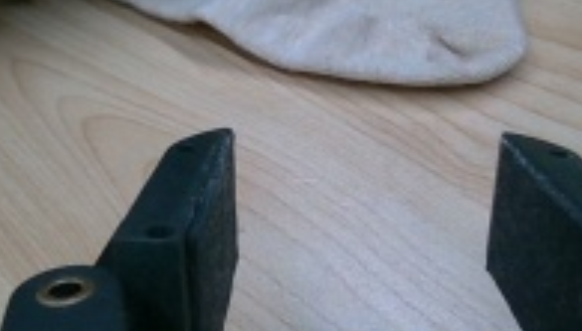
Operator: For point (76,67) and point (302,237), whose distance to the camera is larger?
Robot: point (76,67)
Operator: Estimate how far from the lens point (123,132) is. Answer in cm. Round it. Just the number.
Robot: 19
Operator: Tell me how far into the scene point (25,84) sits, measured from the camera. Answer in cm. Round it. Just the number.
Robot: 21
